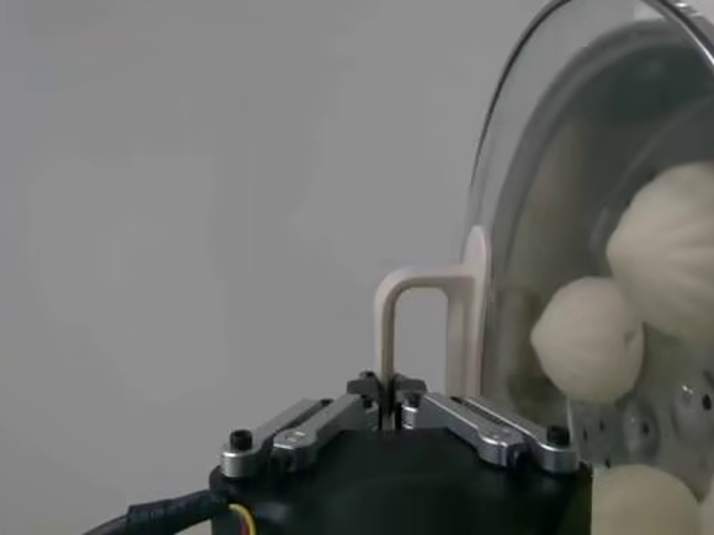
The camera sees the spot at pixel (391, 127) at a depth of 51.9 cm.
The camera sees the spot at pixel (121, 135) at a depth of 52.7 cm.
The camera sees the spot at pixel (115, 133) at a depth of 52.7 cm.
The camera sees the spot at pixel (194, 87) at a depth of 51.6 cm.
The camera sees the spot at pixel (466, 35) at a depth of 49.9 cm.
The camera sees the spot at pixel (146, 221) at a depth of 54.4 cm.
